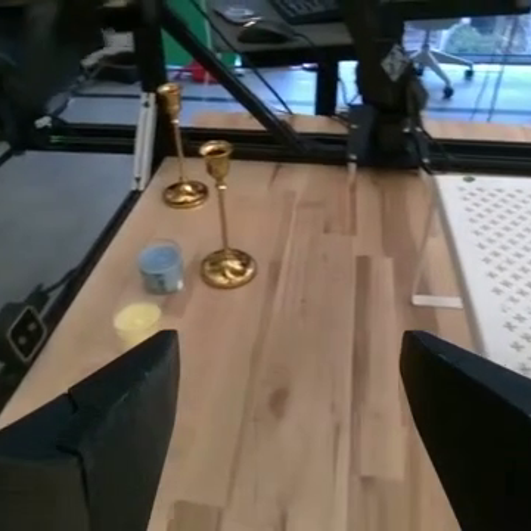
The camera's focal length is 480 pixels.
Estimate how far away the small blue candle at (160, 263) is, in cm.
56.6
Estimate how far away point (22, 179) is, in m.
2.535
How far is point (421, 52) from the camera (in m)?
3.277
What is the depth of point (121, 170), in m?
2.553
